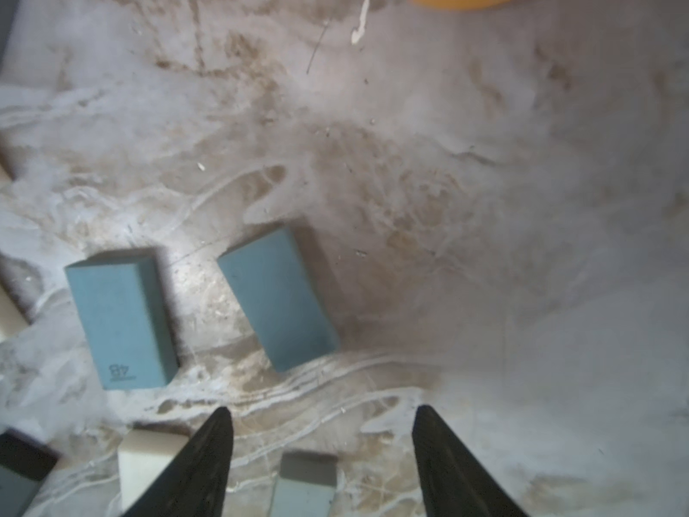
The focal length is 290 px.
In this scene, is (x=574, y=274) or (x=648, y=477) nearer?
(x=574, y=274)

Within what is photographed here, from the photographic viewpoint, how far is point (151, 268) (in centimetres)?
9.4

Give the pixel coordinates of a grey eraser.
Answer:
(307, 478)

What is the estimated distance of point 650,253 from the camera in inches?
4.27

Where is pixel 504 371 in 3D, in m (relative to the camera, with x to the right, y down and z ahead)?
(0.062, 0.041, 0.119)

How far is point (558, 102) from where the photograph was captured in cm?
9.2

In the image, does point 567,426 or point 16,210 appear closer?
point 16,210

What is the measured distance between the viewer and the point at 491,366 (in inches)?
4.63

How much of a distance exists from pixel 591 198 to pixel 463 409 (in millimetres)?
85

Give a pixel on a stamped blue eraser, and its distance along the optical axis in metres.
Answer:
(122, 318), 0.091 metres

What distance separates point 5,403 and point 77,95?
119 mm

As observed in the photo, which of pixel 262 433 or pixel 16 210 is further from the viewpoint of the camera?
pixel 262 433

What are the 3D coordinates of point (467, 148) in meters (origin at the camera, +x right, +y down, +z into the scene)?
(0.038, -0.032, 0.094)

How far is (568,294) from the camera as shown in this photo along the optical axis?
111mm

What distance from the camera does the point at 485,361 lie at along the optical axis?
117 millimetres

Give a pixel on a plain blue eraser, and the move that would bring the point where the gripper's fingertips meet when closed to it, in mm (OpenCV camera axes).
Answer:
(280,297), offset (-15, -39, -3)

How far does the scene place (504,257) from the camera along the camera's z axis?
105 mm

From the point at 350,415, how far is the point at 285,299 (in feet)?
0.195

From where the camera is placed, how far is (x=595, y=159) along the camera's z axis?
9.8 cm

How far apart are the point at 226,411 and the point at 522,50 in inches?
5.28
